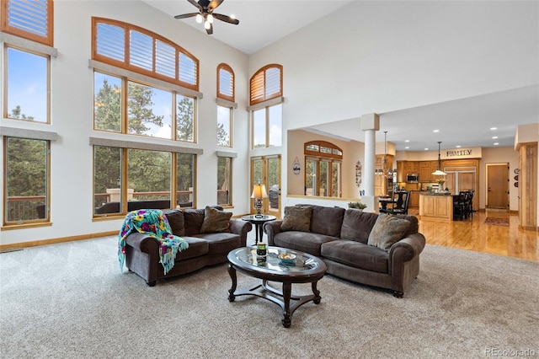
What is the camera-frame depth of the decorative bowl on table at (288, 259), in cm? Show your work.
Edges: (279, 258), (296, 258)
Actual size across the line of sight ≈ 17.8 cm
Size in the image = 296 - 279 = 17 px
Focal length ≈ 270 px
Distance = focal length * actual size / size in the image = 270 * 17.8 / 17 = 282.7 cm
